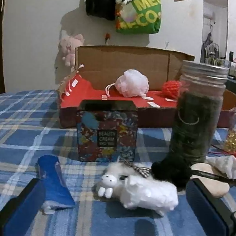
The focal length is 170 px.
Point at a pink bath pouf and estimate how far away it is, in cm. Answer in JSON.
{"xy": [132, 82], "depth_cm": 42.1}
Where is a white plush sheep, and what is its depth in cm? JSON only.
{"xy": [142, 189], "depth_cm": 12.6}
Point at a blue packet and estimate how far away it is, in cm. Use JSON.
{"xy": [55, 182], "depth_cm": 14.4}
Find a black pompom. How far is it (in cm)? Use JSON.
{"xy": [171, 170], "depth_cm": 15.9}
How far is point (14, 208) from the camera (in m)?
0.070
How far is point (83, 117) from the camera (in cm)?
17.8
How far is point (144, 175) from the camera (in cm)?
16.6
